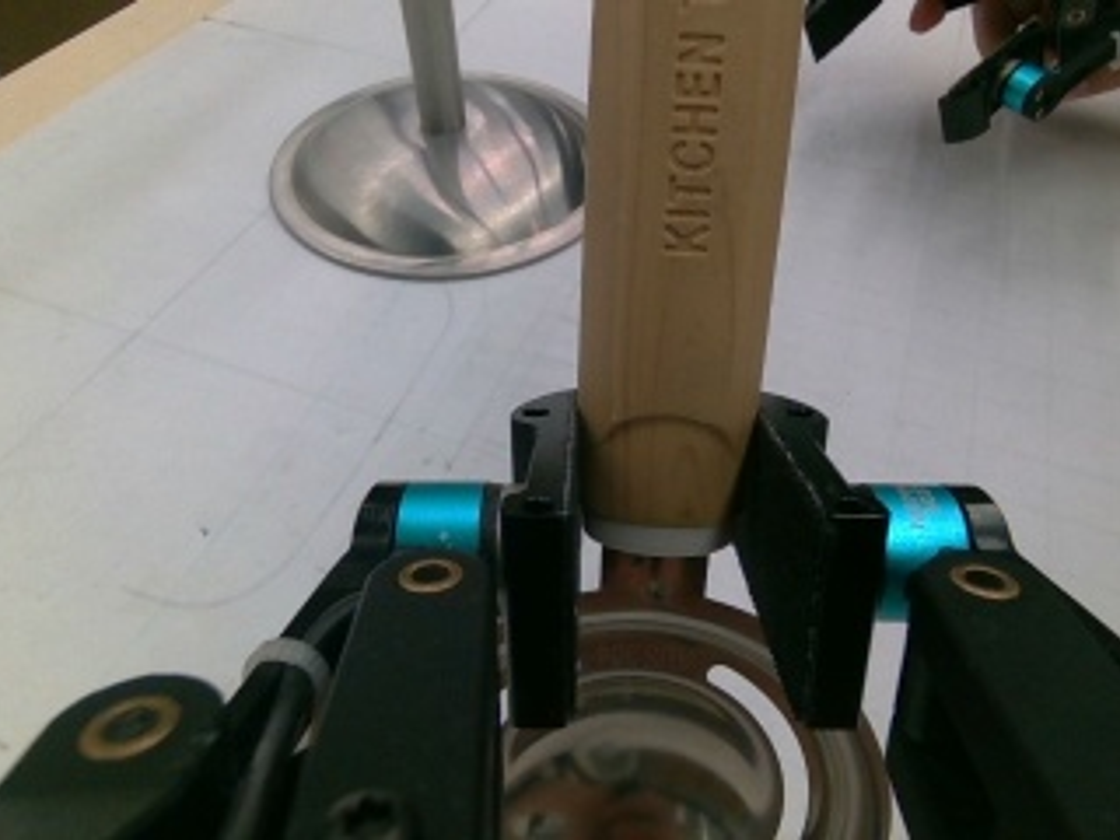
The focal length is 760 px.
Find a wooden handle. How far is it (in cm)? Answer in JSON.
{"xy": [687, 225], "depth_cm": 9.1}
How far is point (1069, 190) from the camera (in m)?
0.33
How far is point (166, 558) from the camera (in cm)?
20.8
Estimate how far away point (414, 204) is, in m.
0.30
